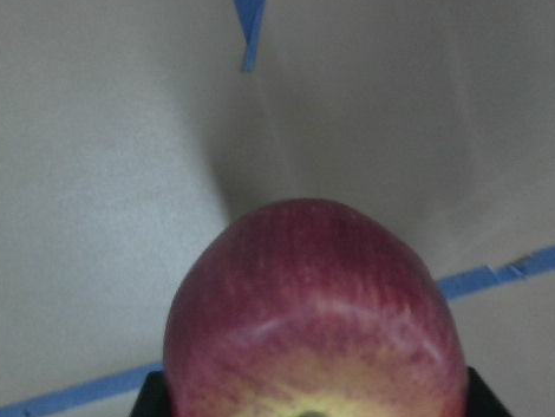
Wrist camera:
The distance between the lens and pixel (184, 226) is 19.3 centimetres.
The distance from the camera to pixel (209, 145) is 18.3 centimetres.
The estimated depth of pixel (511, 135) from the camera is 18.4 centimetres.
